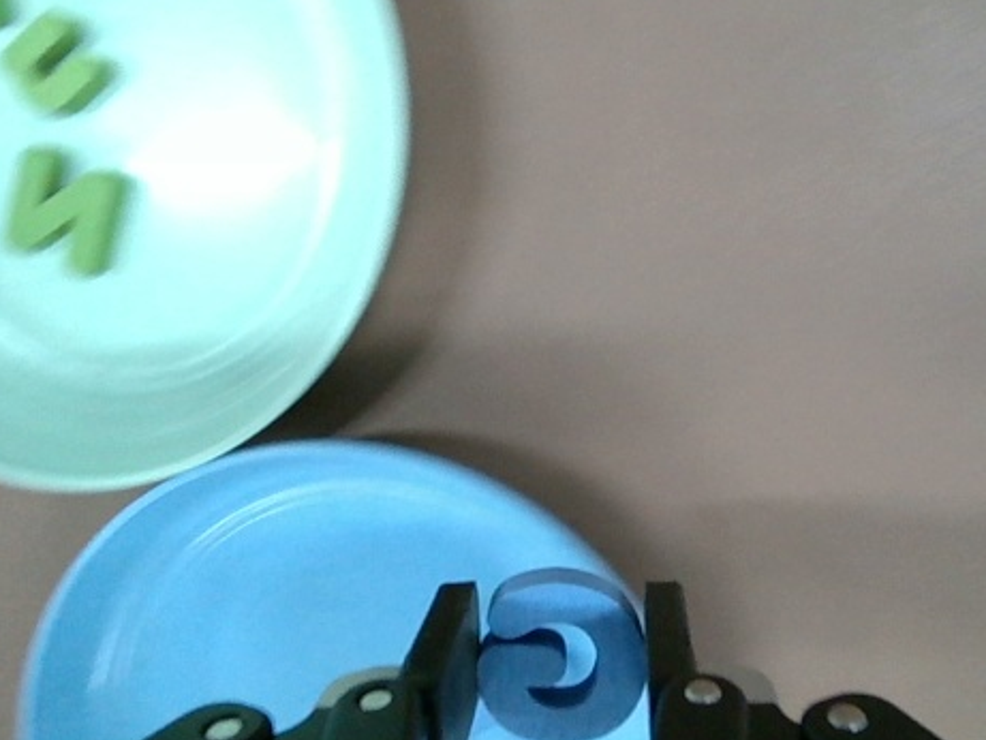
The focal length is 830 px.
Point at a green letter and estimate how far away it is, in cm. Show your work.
Position in the image: (50, 210)
Edge pixels: (14, 198), (118, 223)
Size in pixels = √((118 - 14)² + (223 - 198)²) = 107 px
Real size ≈ 3.3 cm
Distance = focal length · real size / size in pixels = 830 · 3.3 / 107 = 25.6 cm
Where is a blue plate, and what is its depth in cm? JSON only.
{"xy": [279, 569], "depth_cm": 24.6}
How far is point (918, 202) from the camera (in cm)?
21.9
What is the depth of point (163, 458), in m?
0.23
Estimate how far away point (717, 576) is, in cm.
23.6
